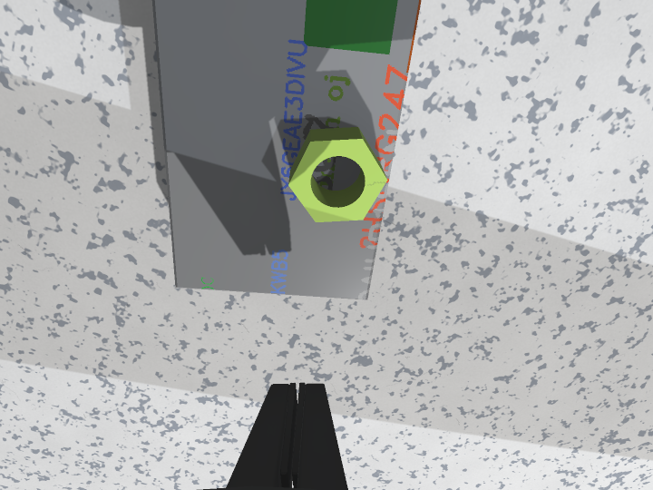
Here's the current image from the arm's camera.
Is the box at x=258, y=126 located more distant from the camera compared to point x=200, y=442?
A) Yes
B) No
B
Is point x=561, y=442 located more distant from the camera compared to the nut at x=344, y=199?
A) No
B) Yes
B
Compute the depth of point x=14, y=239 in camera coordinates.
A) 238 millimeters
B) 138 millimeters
B
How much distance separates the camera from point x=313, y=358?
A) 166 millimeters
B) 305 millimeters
A
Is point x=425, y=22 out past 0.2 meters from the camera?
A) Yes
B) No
B
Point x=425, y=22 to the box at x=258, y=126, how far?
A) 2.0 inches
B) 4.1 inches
A
